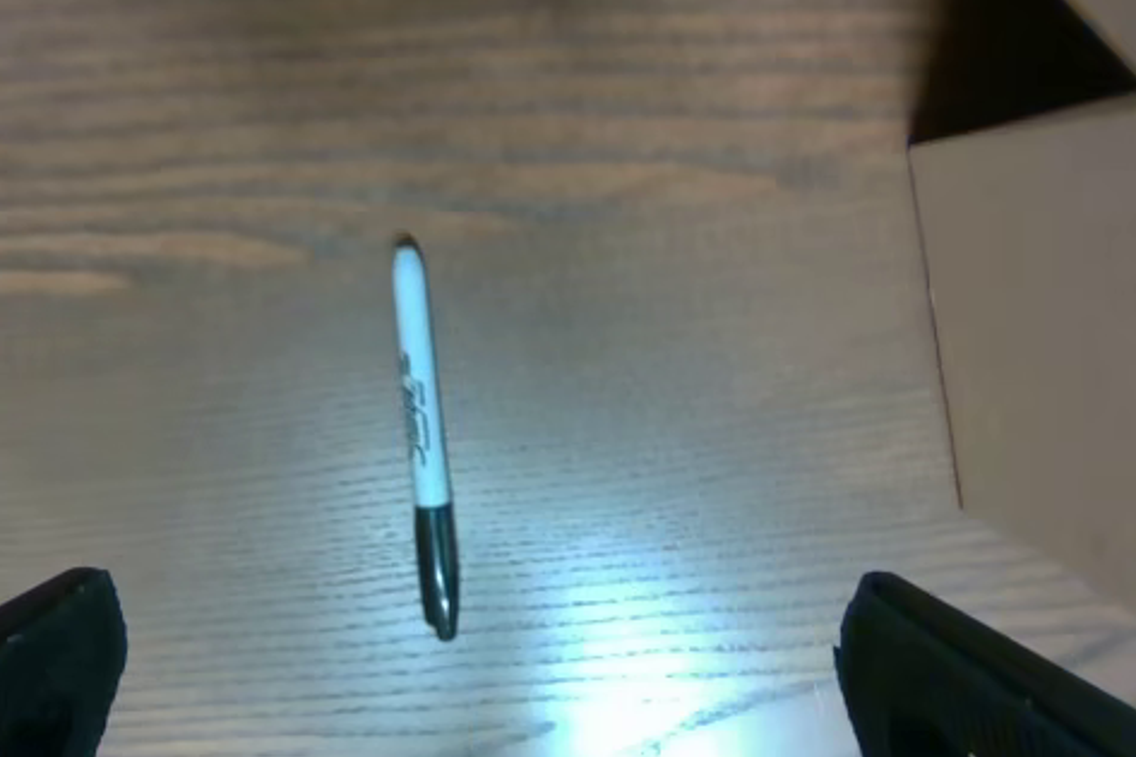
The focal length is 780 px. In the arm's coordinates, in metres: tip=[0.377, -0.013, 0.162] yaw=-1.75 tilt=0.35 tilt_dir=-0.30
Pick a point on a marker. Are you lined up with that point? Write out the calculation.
Marker: at (411, 296)
Where the gripper would land: (448, 379)
Gap right in the image ≈ -0.012 m
Gap up in the image ≈ 0.029 m
Image right, in the arm's axes = (cos(yaw), sin(yaw)) = (cos(-1.75), sin(-1.75)) = (-0.178, -0.984)
Image up, in the arm's axes = (-sin(yaw), cos(yaw)) = (0.984, -0.178)
Move = gap right × image right + gap up × image up = -0.012 × (-0.178, -0.984) + 0.029 × (0.984, -0.178) = (0.031, 0.007) m
New position = tip + move = (0.377, -0.013) + (0.031, 0.007) = (0.408, -0.006) m
Length of the move = √(0.031² + 0.007²) = 0.032 m
Lined up (within 0.02 m)? 0.032 ≥ 0.02, so no
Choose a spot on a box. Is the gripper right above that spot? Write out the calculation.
Box: at (1057, 191)
Where the gripper would land: (448, 379)
Gap right in the image ≈ 0.155 m
Gap up in the image ≈ 0.062 m
Image right, in the arm's axes = (cos(yaw), sin(yaw)) = (cos(-1.75), sin(-1.75)) = (-0.178, -0.984)
Image up, in the arm's axes = (-sin(yaw), cos(yaw)) = (0.984, -0.178)
Move = gap right × image right + gap up × image up = 0.155 × (-0.178, -0.984) + 0.062 × (0.984, -0.178) = (0.033, -0.164) m
New position = tip + move = (0.377, -0.013) + (0.033, -0.164) = (0.410, -0.177) m
Length of the move = √(0.033² + (-0.164)²) = 0.167 m
Lined up (within 0.02 m)? 0.167 ≥ 0.02, so no
